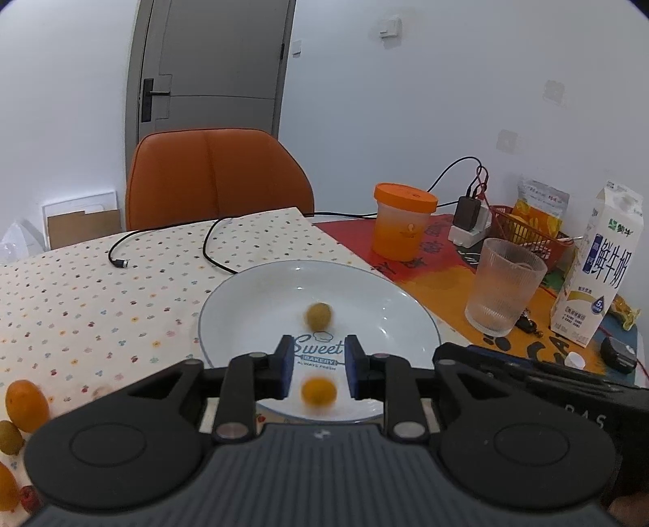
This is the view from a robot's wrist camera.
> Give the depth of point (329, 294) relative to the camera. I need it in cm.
About 32 centimeters.
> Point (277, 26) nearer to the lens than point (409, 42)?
No.
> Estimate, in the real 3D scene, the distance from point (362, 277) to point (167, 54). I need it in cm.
About 155 centimeters.
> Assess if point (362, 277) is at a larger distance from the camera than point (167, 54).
No.
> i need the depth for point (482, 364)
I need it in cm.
About 12 centimeters.
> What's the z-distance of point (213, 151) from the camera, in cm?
About 63 centimeters.
